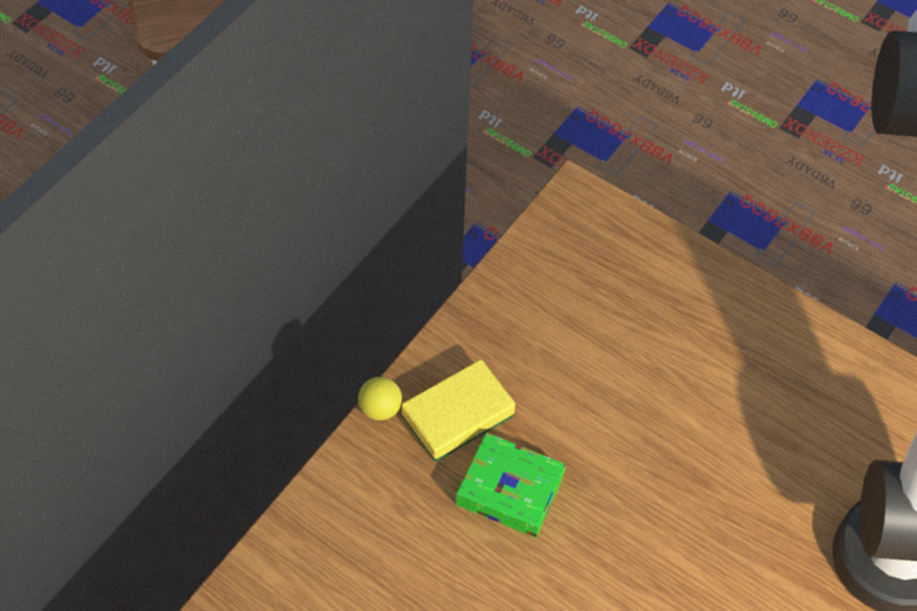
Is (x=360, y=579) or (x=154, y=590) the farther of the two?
(x=154, y=590)

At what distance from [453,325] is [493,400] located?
113 millimetres

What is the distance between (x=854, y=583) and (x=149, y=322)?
2.258ft

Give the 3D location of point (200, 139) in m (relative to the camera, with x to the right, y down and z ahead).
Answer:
(-0.216, -0.139, 1.207)

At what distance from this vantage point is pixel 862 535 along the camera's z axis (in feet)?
4.272

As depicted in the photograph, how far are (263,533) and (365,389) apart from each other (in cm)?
16.9

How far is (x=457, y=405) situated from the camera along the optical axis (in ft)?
4.643

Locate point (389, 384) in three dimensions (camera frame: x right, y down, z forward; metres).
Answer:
(-0.068, 0.077, 1.411)

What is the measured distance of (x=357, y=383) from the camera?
1856mm

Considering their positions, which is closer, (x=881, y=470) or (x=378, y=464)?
(x=881, y=470)

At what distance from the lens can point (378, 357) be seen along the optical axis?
187.3cm

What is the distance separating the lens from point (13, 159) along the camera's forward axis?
236.0 cm

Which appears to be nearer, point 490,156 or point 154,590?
point 154,590

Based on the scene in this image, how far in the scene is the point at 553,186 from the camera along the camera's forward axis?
1.592 m

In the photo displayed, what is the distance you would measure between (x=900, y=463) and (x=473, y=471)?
0.390 m

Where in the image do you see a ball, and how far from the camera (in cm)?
(379, 398), 140.2 cm

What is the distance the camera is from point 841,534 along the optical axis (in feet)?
4.415

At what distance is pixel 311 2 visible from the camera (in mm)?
1244
